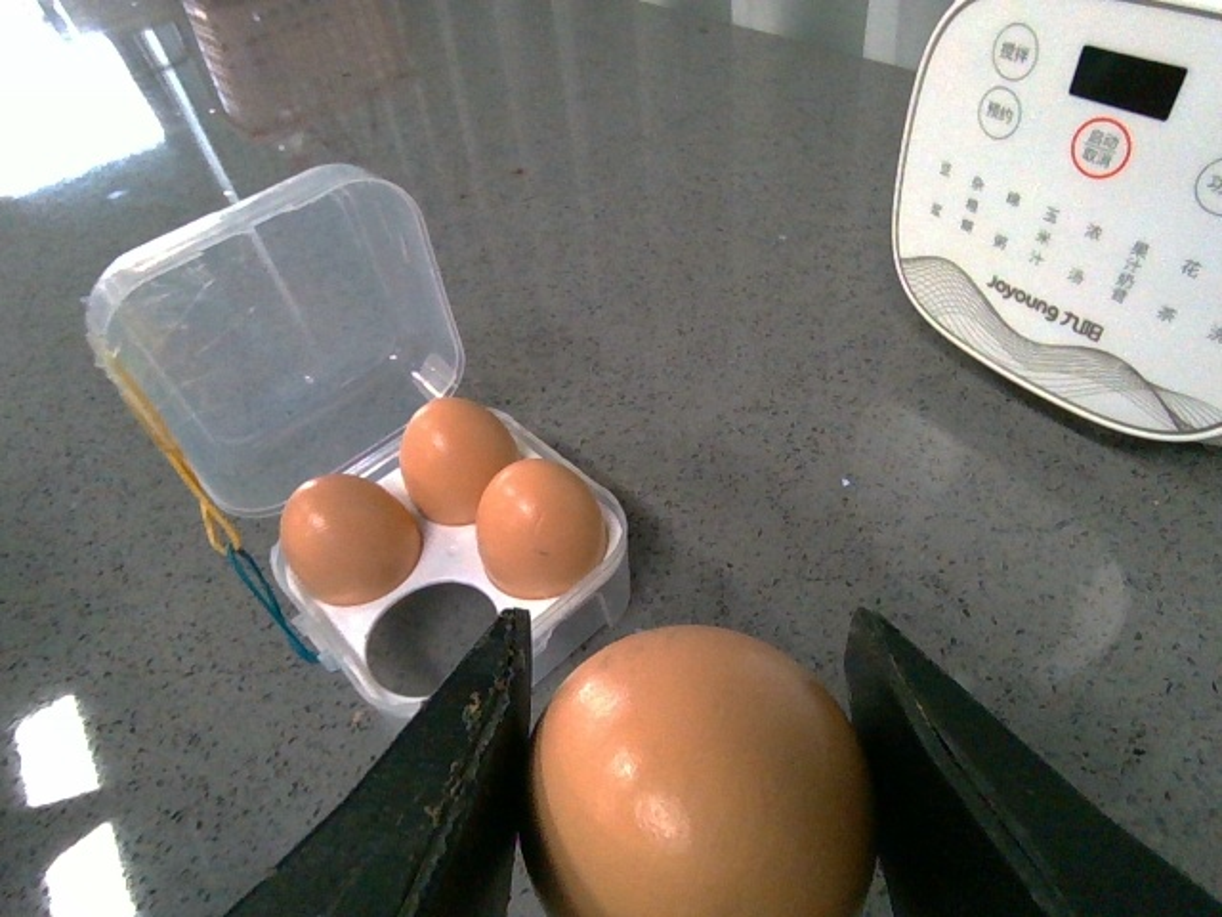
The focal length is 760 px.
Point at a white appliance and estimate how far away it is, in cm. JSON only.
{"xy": [1070, 230], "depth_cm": 24.7}
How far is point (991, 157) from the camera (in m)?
0.259
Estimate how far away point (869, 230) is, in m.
0.412
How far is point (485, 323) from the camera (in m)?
0.407
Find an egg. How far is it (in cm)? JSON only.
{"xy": [697, 784], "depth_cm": 7.8}
